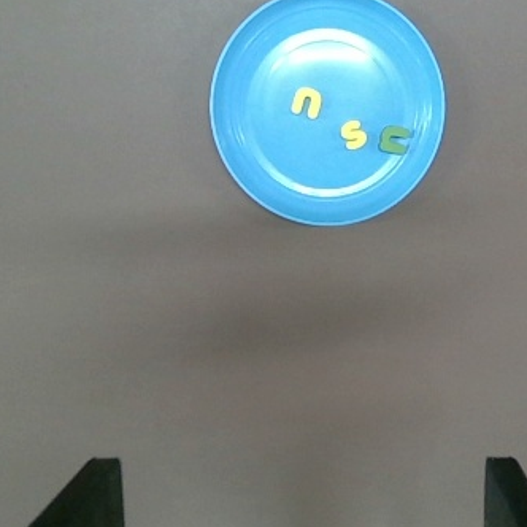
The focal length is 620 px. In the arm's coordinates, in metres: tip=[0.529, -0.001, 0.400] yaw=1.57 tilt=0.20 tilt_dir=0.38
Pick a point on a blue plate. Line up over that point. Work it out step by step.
Blue plate: pixel (327, 97)
Going straight down, the gripper lands at: (297, 187)
Gap right in the image ≈ 0.030 m
Gap up in the image ≈ 0.077 m
Image right, in the arm's axes = (cos(yaw), sin(yaw)) = (cos(1.57), sin(1.57)) = (0.001, 1.000)
Image up, in the arm's axes = (-sin(yaw), cos(yaw)) = (-1.000, 0.001)
Move = gap right × image right + gap up × image up = 0.030 × (0.001, 1.000) + 0.077 × (-1.000, 0.001) = (-0.077, 0.030) m
New position = tip + move = (0.529, -0.001) + (-0.077, 0.030) = (0.452, 0.029) m
Distance to move = √((-0.077)² + 0.030²) = 0.083 m
Lined up before the move (within 0.02 m)? 0.083 ≥ 0.02, so no
